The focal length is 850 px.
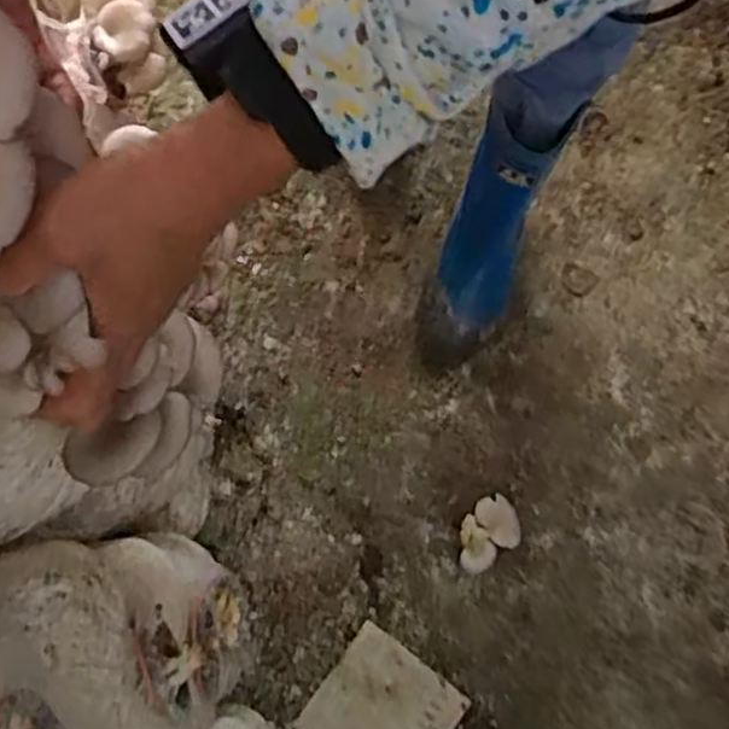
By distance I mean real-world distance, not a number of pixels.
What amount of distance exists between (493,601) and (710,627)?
0.744 feet

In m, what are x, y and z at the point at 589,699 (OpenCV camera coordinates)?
(0.226, 0.336, 0.860)

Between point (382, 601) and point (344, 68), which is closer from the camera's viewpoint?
point (344, 68)

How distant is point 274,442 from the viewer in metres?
0.918

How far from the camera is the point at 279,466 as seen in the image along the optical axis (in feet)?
2.980

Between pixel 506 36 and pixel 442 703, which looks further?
pixel 442 703

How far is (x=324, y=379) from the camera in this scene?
3.089ft

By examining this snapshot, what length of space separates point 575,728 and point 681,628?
0.149 meters

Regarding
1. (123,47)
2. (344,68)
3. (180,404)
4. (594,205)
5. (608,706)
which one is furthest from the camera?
(594,205)

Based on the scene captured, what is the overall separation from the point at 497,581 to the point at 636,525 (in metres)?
0.161

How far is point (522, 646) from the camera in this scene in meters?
0.865

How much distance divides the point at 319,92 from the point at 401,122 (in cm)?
3.2

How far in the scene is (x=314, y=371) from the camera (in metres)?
0.944

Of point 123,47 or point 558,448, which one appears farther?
point 558,448

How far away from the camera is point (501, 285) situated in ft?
2.958

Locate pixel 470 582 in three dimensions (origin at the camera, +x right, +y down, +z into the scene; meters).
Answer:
(0.108, 0.222, 0.872)

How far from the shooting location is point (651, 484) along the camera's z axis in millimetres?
898

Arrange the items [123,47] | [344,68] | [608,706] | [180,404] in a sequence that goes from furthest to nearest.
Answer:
[608,706], [123,47], [180,404], [344,68]

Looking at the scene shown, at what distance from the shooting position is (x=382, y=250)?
972mm

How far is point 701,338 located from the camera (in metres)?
0.933

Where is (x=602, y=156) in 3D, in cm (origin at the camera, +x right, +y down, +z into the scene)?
(27.8, -24.3, 98.2)

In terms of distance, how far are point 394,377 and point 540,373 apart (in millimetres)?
159

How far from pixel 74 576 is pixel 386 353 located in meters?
0.570
